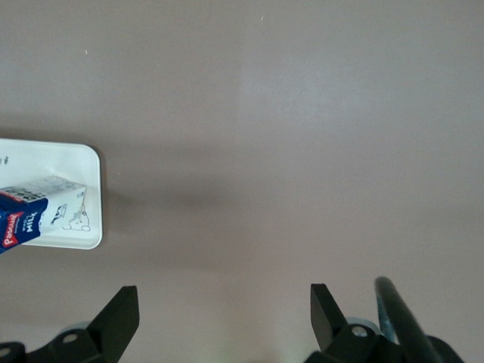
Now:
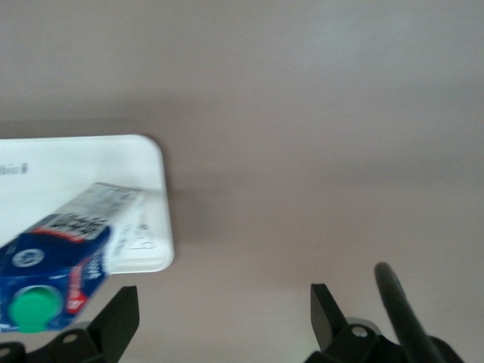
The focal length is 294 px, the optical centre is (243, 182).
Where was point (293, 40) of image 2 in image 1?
[195, 95]
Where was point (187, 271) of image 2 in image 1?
[112, 254]
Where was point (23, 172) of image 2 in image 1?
[5, 162]
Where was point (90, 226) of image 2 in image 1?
[32, 196]
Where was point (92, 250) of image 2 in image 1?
[27, 210]
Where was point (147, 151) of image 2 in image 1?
[91, 158]
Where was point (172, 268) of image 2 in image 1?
[100, 250]
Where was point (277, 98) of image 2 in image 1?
[183, 132]
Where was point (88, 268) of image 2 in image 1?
[22, 222]
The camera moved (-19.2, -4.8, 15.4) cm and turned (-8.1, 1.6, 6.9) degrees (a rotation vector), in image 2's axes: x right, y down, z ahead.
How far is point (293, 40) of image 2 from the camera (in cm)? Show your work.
In image 1: (195, 95)
Lens distortion: small
Without the rotation = (195, 95) rotated by (8.1, -1.6, -6.9) degrees = (170, 54)
Parallax in x = 170 - 293 = -123 px
Pixels from centre = 170 - 243 = -73 px
Depth = (focal length * move right - pixels from centre * move ahead) / parallax = (294 * (-19.2) - (-73) * 15.4) / (-123) = (-5644.8 - (-1124.2)) / (-123) = -4520.6 / (-123) = 36.8 cm
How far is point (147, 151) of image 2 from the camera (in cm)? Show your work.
In image 1: (91, 158)
Lens distortion: small
Without the rotation = (91, 158) rotated by (8.1, -1.6, -6.9) degrees = (73, 135)
Parallax in x = 73 - 147 = -74 px
Pixels from centre = 73 - 243 = -170 px
Depth = (focal length * move right - pixels from centre * move ahead) / parallax = (294 * (-19.2) - (-170) * 15.4) / (-74) = (-5644.8 - (-2618)) / (-74) = -3026.8 / (-74) = 40.9 cm
